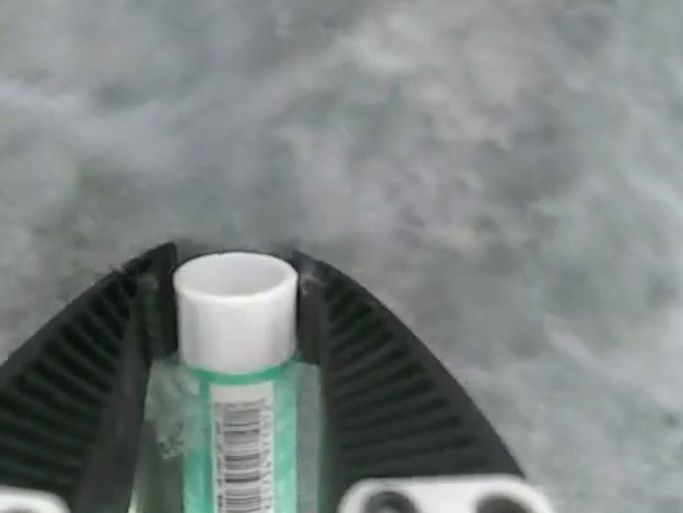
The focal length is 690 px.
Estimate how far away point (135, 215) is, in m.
0.119
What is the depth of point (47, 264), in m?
0.121
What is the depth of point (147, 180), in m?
0.118
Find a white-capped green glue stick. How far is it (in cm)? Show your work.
Position in the image: (237, 297)
Edges: (186, 392), (295, 392)
Span in the image = 295 - 186 = 109 px
Actual span ≈ 1.8 cm
Depth = focal length * actual span / span in the image = 690 * 1.8 / 109 = 11.4 cm
